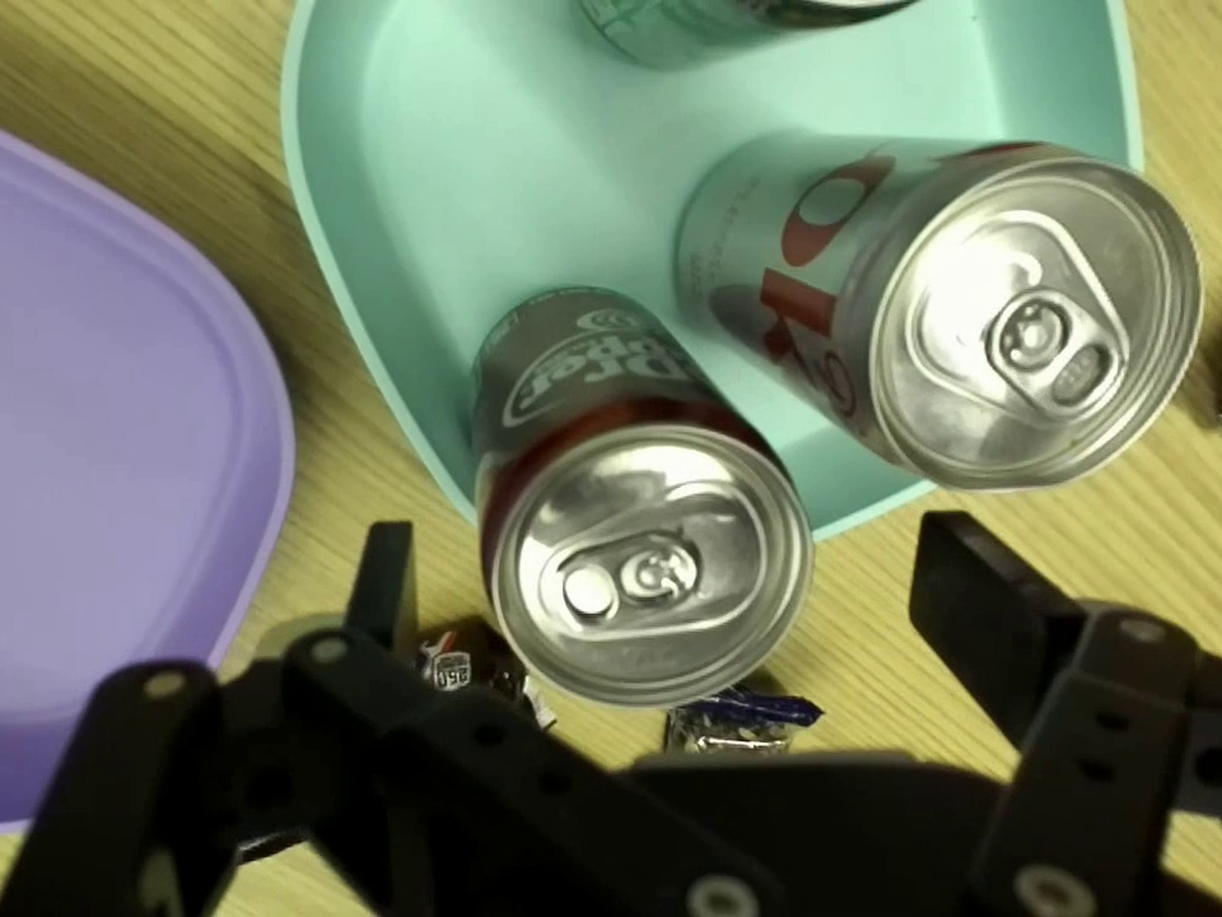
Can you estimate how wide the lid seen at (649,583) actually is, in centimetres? around 5.1 centimetres
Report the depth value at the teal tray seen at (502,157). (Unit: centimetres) around 23.2 centimetres
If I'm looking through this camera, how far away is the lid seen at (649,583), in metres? around 0.153 metres
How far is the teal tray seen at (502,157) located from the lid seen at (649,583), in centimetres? around 12.6 centimetres
